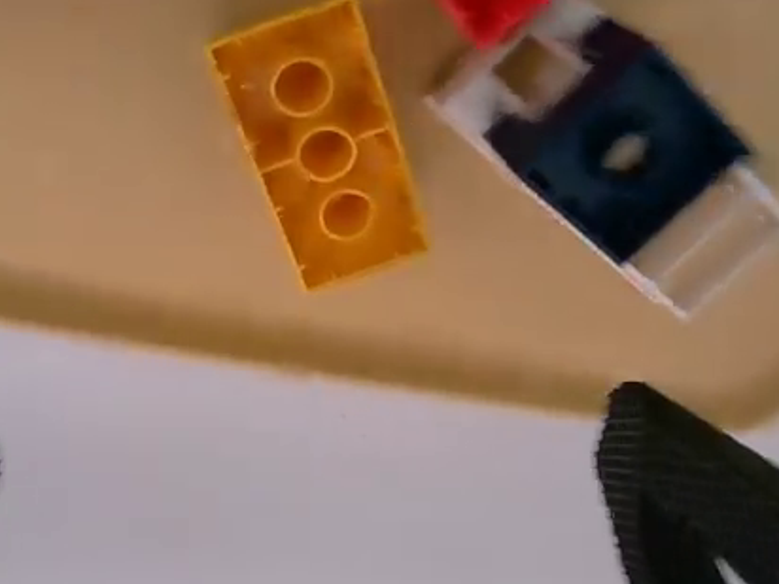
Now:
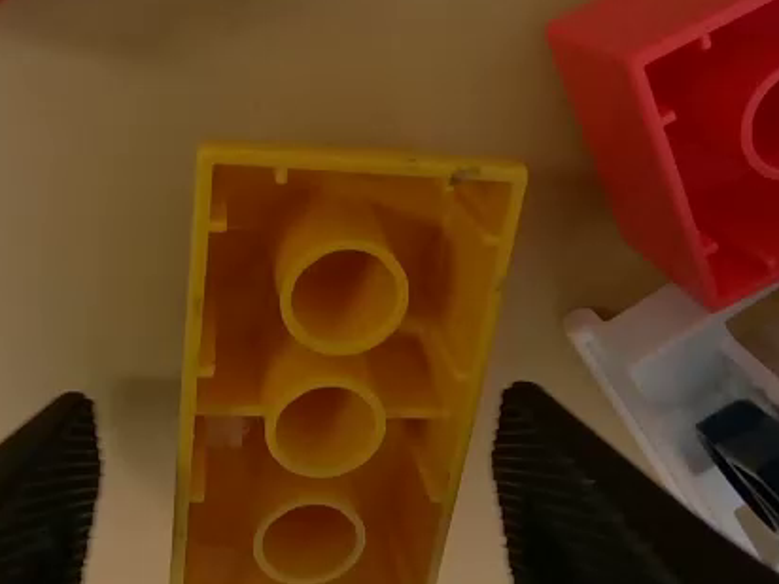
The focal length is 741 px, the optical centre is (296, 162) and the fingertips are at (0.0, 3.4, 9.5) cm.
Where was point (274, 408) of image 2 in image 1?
[296, 153]
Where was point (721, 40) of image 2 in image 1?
out of view
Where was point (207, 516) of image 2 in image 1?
[289, 218]
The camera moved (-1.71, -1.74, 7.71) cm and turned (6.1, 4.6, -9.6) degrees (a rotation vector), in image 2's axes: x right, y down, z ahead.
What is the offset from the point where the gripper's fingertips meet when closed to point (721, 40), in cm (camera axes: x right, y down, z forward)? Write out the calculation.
Same point in image 1: out of view, so can't triangulate
Depth by eye ~ 7.6 cm
Right of the camera = (x - centre x) * depth / focal length = (721 - 296) * 7.6 / 741 = 4.4 cm
Down from the camera = (y - centre y) * depth / focal length = (40 - 162) * 7.6 / 741 = -1.3 cm
From the fingertips = (right, down, depth) - fingertips = (4.4, -1.3, 7.6) - (0.0, 3.4, 9.5) = (4.4, -4.7, -1.9) cm
Between the fingers? no
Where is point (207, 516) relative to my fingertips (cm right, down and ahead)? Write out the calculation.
Same point in image 1: (289, 218)
Lens distortion: small
Corrected for the turn = (289, 218) rotated by (-6.1, -4.6, 9.6) degrees = (213, 291)
Parallax in y = 291 - 516 = -225 px
Pixels from centre = 291 - 162 = 129 px
Depth = (focal length * move down - pixels from centre * move ahead) / parallax = (741 * (-1.74) - 129 * 7.71) / (-225) = (-1289.34 - 994.59) / (-225) = -2283.93 / (-225) = 10.2 cm
Right of the camera = (x - centre x) * depth / focal length = (207 - 296) * 10.2 / 741 = -1.2 cm
Down from the camera = (y - centre y) * depth / focal length = (516 - 162) * 10.2 / 741 = 4.9 cm
From the fingertips = (right, down, depth) - fingertips = (-1.2, 4.9, 10.2) - (0.0, 3.4, 9.5) = (-1.2, 1.5, 0.7) cm
Between the fingers? maybe
